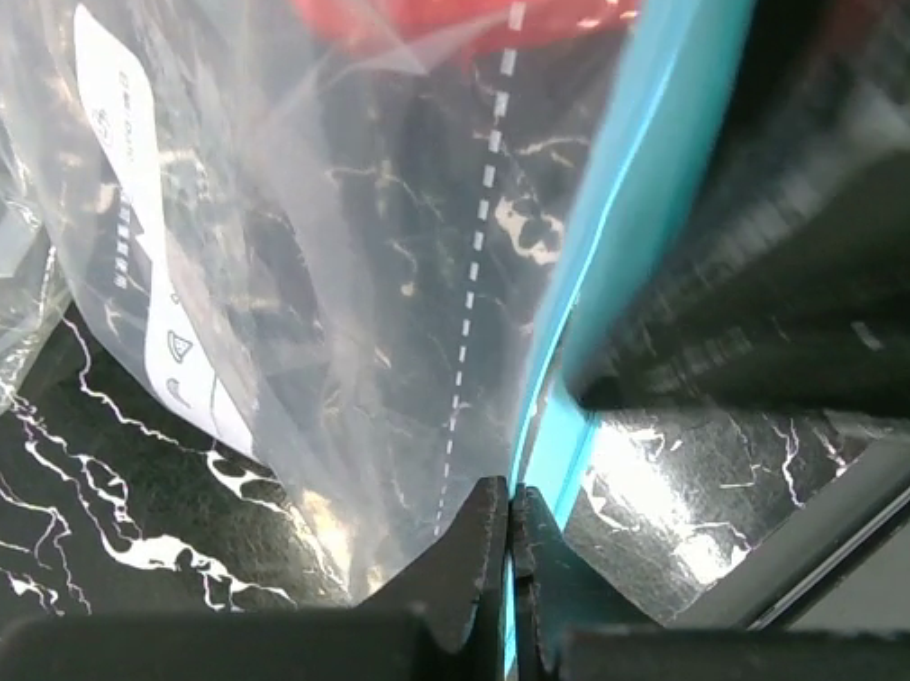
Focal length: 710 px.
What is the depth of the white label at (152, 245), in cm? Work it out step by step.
Actual size ≈ 18.0 cm
Edge pixels: (84, 6), (206, 431)
Size in pixels = sqrt((206 - 84)^2 + (431 - 6)^2) = 442 px
Depth = focal length * actual size / size in pixels = 710 * 18.0 / 442 = 28.9 cm
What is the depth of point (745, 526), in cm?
33.5
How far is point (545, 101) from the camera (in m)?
0.293
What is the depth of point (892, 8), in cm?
6.2
